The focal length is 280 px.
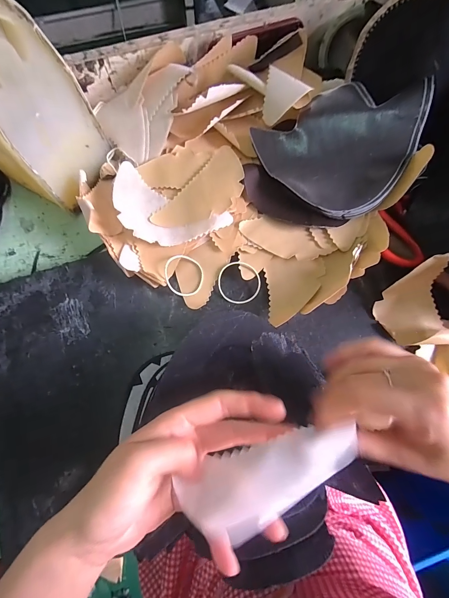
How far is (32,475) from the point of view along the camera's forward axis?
0.952 ft

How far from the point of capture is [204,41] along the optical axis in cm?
36.9

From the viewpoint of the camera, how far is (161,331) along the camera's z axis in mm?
333

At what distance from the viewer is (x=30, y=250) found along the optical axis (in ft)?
1.234

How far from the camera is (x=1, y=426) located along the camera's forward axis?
0.991 feet

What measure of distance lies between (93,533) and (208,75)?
51.0 cm

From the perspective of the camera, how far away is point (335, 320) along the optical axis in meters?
0.343

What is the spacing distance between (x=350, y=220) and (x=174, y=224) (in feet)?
0.702

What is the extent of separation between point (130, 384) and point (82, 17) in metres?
1.687

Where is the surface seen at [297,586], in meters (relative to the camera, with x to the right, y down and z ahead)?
(0.066, 0.259, 0.252)

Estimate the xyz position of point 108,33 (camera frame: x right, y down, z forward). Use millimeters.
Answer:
(-530, -1221, 1284)

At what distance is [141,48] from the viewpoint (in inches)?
14.43

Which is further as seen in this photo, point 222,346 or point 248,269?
point 248,269

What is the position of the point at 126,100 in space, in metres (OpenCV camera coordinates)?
(-0.132, -0.269, 0.379)

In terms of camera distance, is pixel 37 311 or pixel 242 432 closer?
pixel 242 432

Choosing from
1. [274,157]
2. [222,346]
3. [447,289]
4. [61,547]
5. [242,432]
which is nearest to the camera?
[61,547]

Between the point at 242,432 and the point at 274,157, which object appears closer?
the point at 242,432

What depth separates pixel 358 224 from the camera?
0.336 meters

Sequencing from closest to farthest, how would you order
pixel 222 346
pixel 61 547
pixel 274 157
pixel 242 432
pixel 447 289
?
pixel 61 547, pixel 242 432, pixel 222 346, pixel 447 289, pixel 274 157

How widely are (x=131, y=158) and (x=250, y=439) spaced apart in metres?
0.376

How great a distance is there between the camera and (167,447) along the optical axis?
175 millimetres

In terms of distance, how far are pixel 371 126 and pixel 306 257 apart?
6.96 inches

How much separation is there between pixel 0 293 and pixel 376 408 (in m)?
0.404
